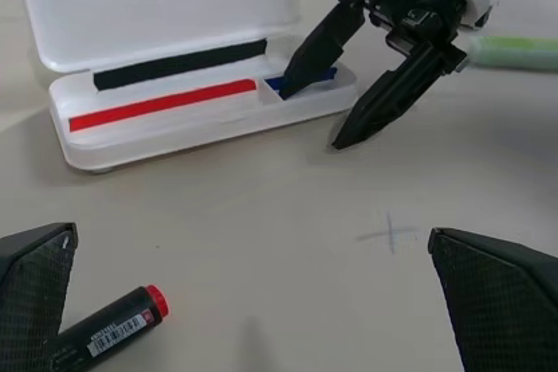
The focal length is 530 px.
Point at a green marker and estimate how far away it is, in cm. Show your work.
Pixel: (557, 55)
Edges: (553, 73), (554, 39)
Size in the image = sqrt((554 - 553)**2 + (73 - 39)**2) = 34 px
Actual size ~ 2.4 cm
Distance = focal length * actual size / size in the image = 530 * 2.4 / 34 = 37.4 cm
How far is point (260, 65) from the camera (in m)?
0.355
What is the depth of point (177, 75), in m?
0.346
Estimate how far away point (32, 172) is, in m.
0.295
